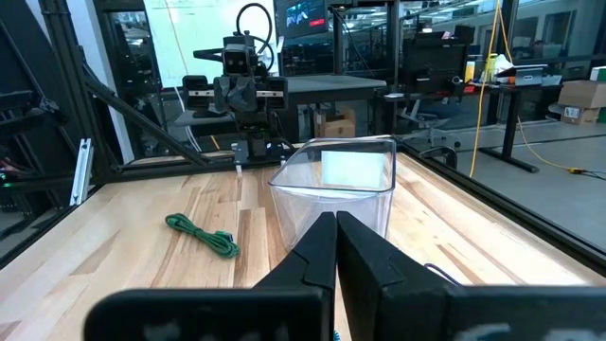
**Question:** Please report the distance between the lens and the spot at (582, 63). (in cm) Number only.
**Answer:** 428.2

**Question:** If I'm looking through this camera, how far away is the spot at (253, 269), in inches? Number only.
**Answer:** 15.2

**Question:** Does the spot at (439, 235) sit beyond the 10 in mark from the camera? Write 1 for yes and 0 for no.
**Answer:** 1

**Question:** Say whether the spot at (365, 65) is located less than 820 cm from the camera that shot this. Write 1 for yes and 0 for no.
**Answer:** 1

